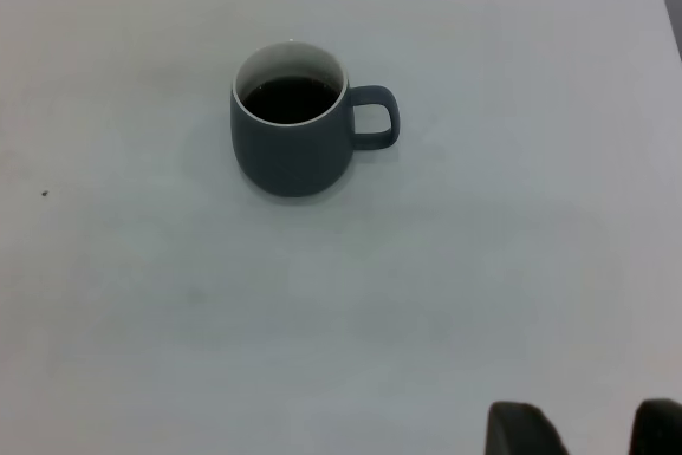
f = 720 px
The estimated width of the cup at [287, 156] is 10.5 cm.
